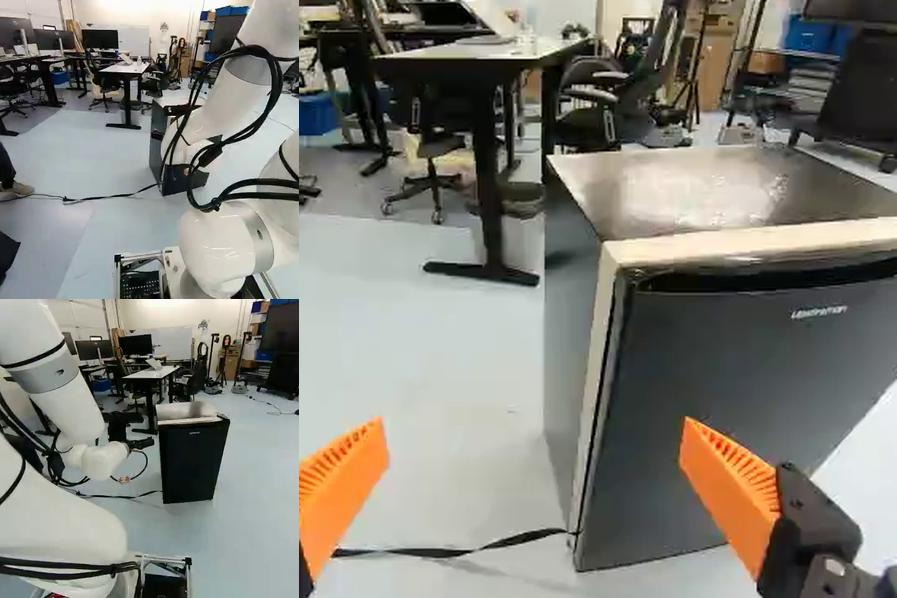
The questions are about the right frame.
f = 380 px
farther-by point (768, 32) vs point (451, 594): 3.82 m
viewer distance to point (445, 484): 0.93 m
viewer distance to point (627, 421): 0.51 m
farther from camera (point (885, 324) vs point (875, 450)): Point (875, 450)
point (885, 324) ↔ point (627, 421) distance: 0.34 m
